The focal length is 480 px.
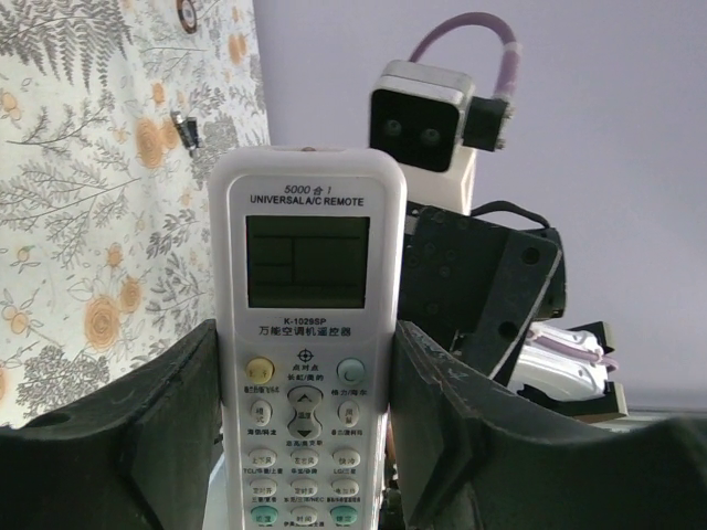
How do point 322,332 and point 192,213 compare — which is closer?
point 322,332

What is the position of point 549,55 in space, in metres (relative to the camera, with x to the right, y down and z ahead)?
(0.287, -0.308, 0.720)

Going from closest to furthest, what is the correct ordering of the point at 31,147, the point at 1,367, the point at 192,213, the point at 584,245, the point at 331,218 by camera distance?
the point at 331,218, the point at 1,367, the point at 31,147, the point at 192,213, the point at 584,245

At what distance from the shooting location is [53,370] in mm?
298

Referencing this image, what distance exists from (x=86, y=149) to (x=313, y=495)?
313mm

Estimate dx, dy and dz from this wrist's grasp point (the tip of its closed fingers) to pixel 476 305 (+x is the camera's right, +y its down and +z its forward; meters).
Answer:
(0.068, -0.002, 0.067)

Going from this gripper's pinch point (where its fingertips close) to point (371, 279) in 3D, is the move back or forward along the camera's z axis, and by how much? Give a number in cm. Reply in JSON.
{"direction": "back", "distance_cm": 2.3}

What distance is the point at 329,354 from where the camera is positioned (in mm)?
129

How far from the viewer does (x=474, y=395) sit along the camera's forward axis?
8.8cm

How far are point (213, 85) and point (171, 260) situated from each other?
9.55 inches

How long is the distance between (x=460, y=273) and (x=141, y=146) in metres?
0.32

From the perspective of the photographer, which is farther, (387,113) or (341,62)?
(341,62)

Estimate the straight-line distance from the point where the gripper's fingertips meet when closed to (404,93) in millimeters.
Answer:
117

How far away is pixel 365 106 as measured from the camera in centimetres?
77.3

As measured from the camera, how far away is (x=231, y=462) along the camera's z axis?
0.447 feet

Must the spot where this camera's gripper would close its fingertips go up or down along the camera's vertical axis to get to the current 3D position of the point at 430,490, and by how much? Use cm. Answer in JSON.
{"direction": "down", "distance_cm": 2.7}

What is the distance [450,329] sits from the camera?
8.67 inches

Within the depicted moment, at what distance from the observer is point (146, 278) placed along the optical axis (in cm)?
41.0

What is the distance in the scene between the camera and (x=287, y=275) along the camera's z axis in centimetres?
12.3

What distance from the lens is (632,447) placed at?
0.04m

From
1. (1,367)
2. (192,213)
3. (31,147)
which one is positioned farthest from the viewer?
(192,213)

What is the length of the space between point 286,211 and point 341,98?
0.70 meters

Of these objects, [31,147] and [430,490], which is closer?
[430,490]

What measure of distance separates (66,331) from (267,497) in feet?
0.80

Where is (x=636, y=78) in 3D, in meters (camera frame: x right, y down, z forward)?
(0.408, -0.269, 0.715)

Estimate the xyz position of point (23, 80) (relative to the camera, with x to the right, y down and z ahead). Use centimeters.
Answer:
(-20.8, -11.7, 28.3)

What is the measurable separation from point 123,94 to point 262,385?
0.35 metres
